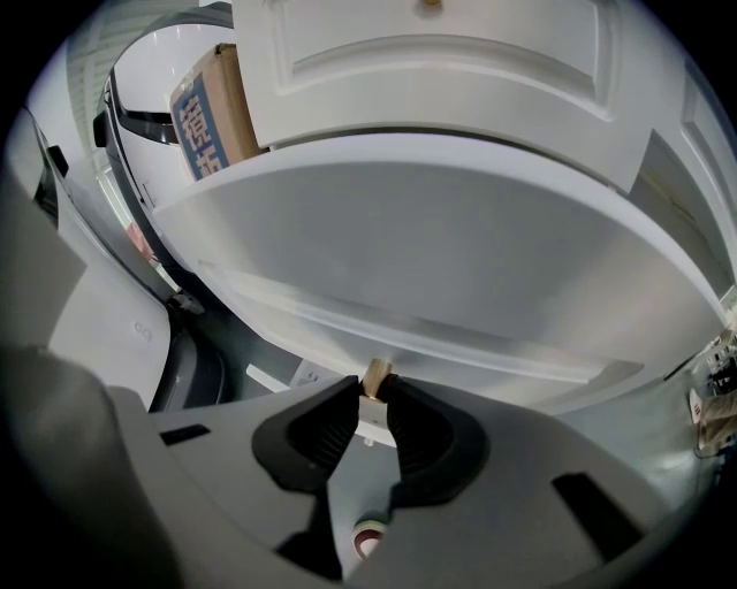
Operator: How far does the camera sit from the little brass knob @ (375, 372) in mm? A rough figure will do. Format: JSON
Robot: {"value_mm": 107}
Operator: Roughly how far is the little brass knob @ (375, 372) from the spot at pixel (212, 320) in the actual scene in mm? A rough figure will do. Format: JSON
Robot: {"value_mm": 921}
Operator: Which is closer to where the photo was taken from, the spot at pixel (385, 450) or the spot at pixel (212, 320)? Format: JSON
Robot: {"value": "spot at pixel (385, 450)"}
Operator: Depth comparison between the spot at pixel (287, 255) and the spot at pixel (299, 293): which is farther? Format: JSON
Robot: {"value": "spot at pixel (299, 293)"}
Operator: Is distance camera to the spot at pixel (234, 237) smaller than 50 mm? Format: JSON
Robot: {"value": false}
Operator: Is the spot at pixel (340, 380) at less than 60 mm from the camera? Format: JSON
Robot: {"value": false}
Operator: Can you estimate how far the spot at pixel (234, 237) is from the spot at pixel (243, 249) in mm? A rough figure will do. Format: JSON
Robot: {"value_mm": 8}
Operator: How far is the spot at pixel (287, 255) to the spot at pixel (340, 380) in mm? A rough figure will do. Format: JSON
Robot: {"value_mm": 73}
